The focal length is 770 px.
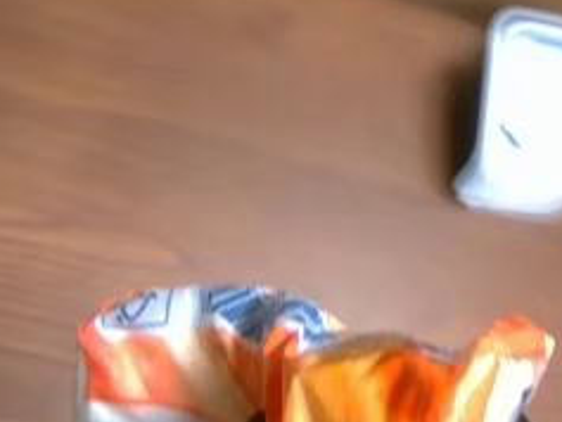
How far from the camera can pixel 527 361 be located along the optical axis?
0.082 meters

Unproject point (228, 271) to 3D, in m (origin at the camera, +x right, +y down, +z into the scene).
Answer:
(-0.033, 0.040, 0.516)

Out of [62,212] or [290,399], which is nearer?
[290,399]

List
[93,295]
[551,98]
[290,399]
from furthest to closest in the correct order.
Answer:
[551,98]
[93,295]
[290,399]

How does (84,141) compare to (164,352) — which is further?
(84,141)

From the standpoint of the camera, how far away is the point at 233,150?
543mm

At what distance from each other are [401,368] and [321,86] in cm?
51.1

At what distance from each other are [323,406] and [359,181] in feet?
1.596

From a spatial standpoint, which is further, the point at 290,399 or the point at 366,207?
the point at 366,207

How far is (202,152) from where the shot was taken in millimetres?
537

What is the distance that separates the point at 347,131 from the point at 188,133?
11.8 cm

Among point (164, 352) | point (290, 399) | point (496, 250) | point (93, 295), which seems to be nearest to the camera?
point (290, 399)

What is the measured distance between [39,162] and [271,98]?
0.166 meters

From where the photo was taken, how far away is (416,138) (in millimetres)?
583

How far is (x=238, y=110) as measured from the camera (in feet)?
1.819

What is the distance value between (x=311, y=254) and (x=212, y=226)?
0.071m

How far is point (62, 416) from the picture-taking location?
0.464m

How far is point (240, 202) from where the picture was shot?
0.532m

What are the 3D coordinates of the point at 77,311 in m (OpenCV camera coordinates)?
(-0.123, 0.061, 0.484)

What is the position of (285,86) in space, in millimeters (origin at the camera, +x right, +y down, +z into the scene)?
(5, -92, 569)

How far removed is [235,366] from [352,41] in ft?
1.723

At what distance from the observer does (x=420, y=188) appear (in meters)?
0.570

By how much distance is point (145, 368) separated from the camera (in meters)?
0.103
